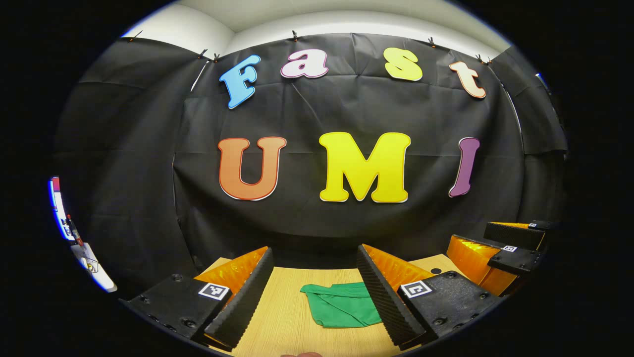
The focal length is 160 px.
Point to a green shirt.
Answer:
(342, 305)

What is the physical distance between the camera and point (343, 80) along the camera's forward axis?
0.451 metres

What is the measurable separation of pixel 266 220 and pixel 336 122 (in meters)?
0.449

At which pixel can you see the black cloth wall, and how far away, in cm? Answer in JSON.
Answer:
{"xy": [346, 217], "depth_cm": 51.2}

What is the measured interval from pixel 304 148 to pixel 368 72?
0.415 m

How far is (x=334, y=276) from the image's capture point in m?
0.460

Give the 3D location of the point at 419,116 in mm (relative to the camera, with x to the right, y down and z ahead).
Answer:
(368, -258, 436)

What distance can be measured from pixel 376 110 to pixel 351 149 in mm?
185

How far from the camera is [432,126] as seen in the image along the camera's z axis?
0.434 meters

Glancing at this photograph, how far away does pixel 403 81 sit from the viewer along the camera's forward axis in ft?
1.382

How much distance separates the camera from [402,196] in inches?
18.92

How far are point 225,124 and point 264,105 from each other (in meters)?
0.175

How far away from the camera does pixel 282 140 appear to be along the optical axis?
0.506 meters

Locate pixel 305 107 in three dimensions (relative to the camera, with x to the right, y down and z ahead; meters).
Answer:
(-0.039, -0.278, 0.482)

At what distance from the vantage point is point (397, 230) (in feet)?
1.648

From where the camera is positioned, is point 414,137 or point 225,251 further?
point 225,251

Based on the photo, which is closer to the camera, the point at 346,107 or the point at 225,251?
the point at 346,107

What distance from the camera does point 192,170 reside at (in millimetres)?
475

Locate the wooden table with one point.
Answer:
(282, 317)
